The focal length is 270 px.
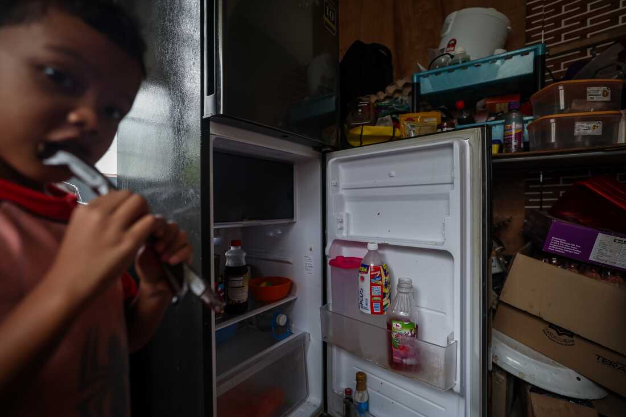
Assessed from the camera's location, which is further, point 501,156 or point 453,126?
point 453,126

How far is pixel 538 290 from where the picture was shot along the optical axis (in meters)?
1.04

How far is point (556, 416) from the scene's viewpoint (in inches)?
36.5

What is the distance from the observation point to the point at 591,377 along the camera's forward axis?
94cm

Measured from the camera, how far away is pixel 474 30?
1235 mm

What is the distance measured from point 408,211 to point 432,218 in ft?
0.29

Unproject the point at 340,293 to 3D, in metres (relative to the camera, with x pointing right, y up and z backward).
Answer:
(0.11, -0.35, -1.13)

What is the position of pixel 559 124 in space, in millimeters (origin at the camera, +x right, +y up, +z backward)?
(856, 293, -955)

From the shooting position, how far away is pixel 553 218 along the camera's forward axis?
1095 mm

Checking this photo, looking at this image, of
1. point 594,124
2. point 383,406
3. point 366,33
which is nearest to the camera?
point 594,124

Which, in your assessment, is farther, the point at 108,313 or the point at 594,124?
the point at 594,124

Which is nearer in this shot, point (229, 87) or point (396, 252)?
point (229, 87)

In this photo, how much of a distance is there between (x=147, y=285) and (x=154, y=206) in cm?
40

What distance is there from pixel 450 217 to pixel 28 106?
37.2 inches

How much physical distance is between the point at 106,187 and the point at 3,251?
0.10m

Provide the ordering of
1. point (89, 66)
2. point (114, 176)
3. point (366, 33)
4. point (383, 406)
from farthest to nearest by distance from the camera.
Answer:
point (366, 33) → point (383, 406) → point (114, 176) → point (89, 66)

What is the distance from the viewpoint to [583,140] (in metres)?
0.94

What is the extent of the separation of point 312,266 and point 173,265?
0.91 metres

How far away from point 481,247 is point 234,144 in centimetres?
82

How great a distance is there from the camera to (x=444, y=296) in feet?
3.08

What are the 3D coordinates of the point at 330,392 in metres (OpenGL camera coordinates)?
(0.08, -0.81, -1.21)

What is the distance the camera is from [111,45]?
1.06ft

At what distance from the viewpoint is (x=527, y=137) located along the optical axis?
1093 mm
